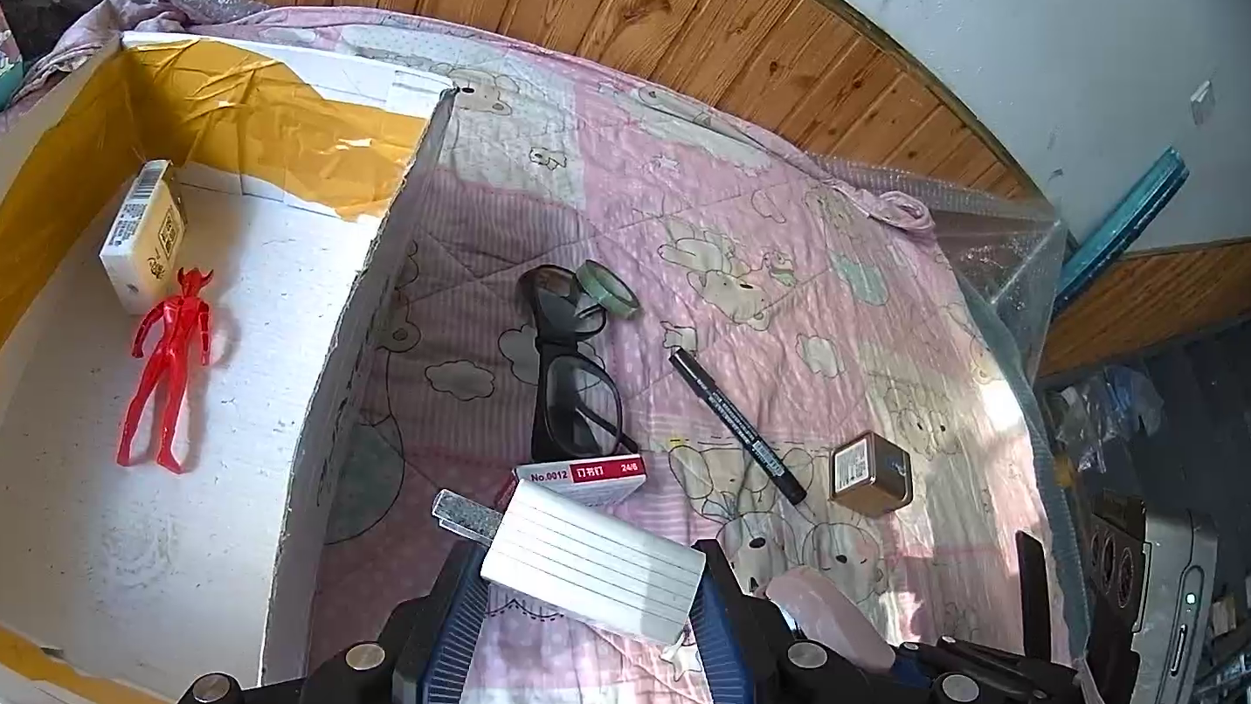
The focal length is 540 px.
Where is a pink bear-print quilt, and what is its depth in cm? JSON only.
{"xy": [761, 241], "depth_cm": 49.5}
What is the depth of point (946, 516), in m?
0.437
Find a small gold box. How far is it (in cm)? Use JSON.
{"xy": [871, 472], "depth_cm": 34.8}
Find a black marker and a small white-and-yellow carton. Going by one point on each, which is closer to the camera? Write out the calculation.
Black marker: at (736, 424), depth ≈ 35.2 cm
Small white-and-yellow carton: at (143, 233), depth ≈ 20.0 cm
Comparison: 20.0 < 35.2
Answer: small white-and-yellow carton
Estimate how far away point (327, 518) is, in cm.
21.8
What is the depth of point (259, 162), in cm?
26.6
